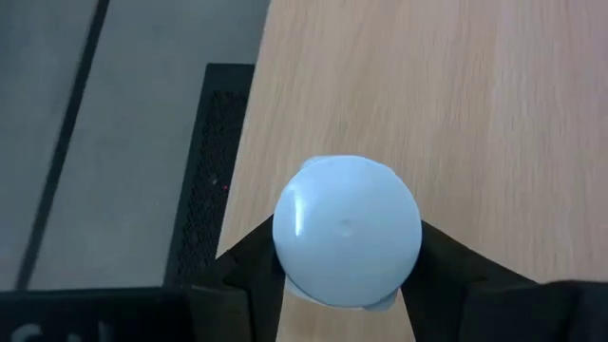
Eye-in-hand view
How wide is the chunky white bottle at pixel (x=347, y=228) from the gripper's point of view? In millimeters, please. 39 mm
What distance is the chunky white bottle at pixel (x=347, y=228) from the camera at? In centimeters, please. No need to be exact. 8 cm
